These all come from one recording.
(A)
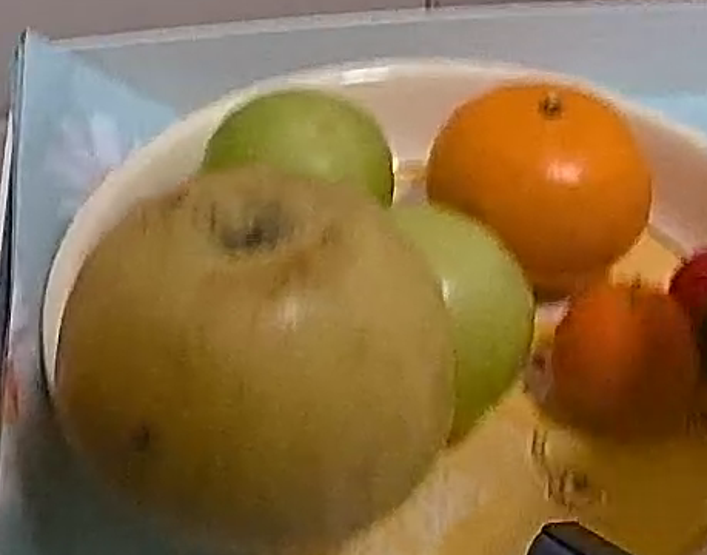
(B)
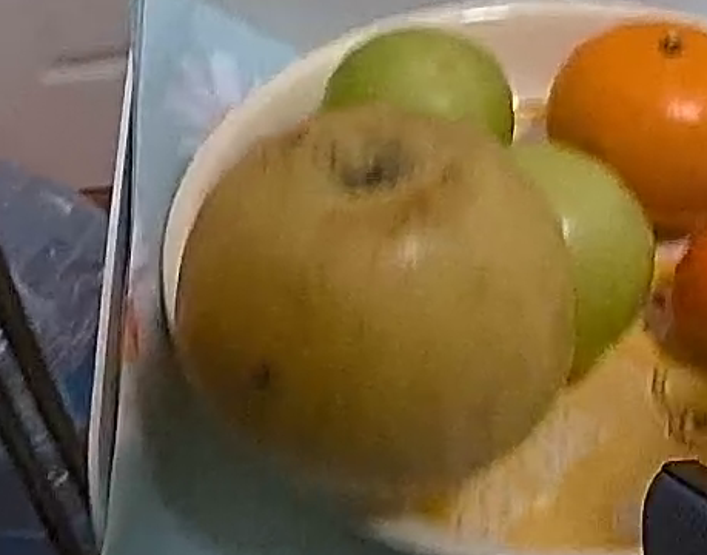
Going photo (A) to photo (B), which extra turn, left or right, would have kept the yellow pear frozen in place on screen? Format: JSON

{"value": "right"}

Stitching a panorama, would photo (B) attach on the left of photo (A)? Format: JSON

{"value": "yes"}

